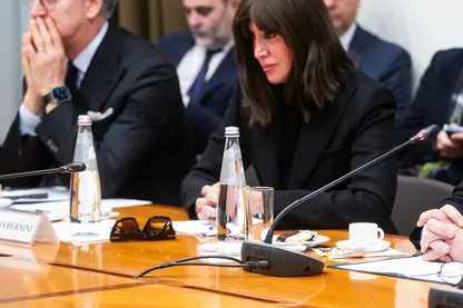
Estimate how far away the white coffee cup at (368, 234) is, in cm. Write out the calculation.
Edge pixels: (348, 234), (384, 234)
Real span ~ 8.7 cm
Apparent span = 384 - 348 = 36 px
Focal length ~ 2150 px
Distance from the camera = focal length * real span / apparent span = 2150 * 8.7 / 36 = 519.6 cm
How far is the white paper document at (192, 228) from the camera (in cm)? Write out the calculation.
Edge pixels: (173, 227), (216, 228)
Real span ~ 11.9 cm
Apparent span = sqrt((216 - 173)**2 + (228 - 227)**2) = 43 px
Distance from the camera = focal length * real span / apparent span = 2150 * 11.9 / 43 = 595.0 cm
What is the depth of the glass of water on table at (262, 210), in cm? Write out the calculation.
Edge pixels: (261, 186), (262, 240)
Real span ~ 12.9 cm
Apparent span = sqrt((262 - 261)**2 + (240 - 186)**2) = 54 px
Distance from the camera = focal length * real span / apparent span = 2150 * 12.9 / 54 = 513.6 cm
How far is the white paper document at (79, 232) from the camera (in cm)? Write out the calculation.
Edge pixels: (52, 225), (114, 222)
Real span ~ 16.5 cm
Apparent span = sqrt((114 - 52)**2 + (225 - 222)**2) = 62 px
Distance from the camera = focal length * real span / apparent span = 2150 * 16.5 / 62 = 572.2 cm
